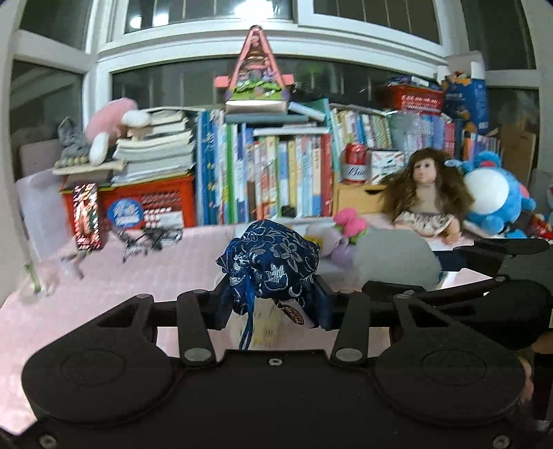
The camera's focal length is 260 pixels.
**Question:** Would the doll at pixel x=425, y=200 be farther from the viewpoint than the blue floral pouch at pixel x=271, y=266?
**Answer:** yes

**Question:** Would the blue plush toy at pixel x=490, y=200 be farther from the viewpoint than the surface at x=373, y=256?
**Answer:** yes

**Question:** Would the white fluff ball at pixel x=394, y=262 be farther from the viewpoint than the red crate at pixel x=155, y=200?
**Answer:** no

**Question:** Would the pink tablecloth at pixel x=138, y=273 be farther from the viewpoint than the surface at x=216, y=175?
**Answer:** no

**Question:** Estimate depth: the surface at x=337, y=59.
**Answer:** 0.761 metres.

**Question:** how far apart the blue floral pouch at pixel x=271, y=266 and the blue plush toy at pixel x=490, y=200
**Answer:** About 0.616 metres apart.

